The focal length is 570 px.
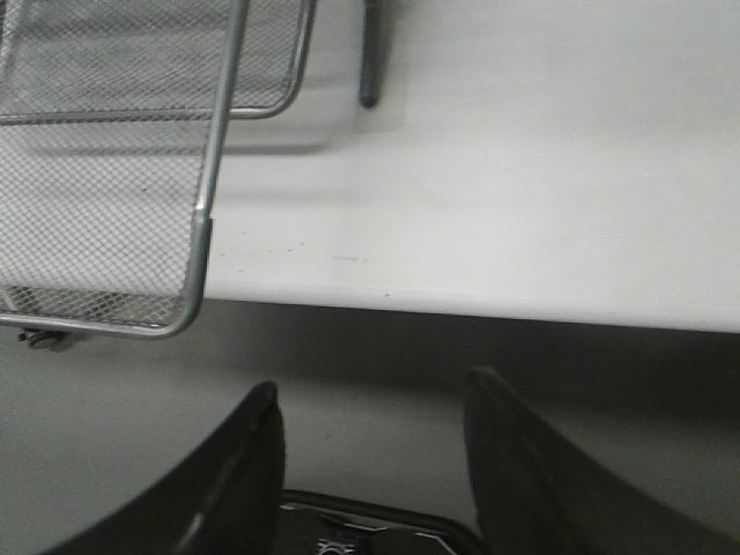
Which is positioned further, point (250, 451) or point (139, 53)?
point (139, 53)

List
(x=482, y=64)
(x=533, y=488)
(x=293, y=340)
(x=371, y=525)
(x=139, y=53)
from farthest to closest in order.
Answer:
1. (x=293, y=340)
2. (x=371, y=525)
3. (x=139, y=53)
4. (x=482, y=64)
5. (x=533, y=488)

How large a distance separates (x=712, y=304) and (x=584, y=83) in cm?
12.9

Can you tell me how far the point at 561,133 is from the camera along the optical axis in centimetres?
30.3

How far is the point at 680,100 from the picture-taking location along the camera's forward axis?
291mm

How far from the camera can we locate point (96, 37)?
0.40 meters

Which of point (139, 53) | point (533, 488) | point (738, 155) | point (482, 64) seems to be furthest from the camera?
point (139, 53)

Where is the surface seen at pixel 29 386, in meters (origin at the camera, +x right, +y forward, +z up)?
(-0.736, 1.255, -0.268)

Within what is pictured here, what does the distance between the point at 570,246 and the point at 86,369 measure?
119.6 cm

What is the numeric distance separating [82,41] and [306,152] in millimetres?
195

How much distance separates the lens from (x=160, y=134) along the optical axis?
37.1 cm

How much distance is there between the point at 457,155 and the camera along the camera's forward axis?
316 mm

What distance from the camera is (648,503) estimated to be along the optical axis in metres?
0.07

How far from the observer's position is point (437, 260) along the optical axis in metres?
0.31

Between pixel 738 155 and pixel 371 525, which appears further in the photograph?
pixel 371 525

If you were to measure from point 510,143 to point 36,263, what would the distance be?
0.31 metres

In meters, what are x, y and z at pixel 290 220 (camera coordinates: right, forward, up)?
(-0.044, 0.334, 0.026)

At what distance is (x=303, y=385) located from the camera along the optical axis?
108.9cm

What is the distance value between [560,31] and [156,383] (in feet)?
3.55

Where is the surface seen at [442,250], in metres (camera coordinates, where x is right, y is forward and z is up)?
(0.041, 0.307, 0.007)

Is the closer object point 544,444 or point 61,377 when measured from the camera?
point 544,444

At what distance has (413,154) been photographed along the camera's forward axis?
0.32 metres
